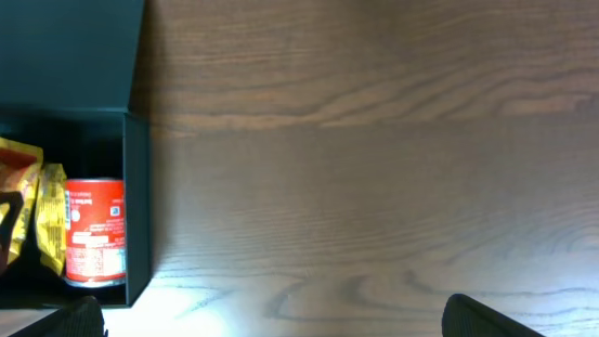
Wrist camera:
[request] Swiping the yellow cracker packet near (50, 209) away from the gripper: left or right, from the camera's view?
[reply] left
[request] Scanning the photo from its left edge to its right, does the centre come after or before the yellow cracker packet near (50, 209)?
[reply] after
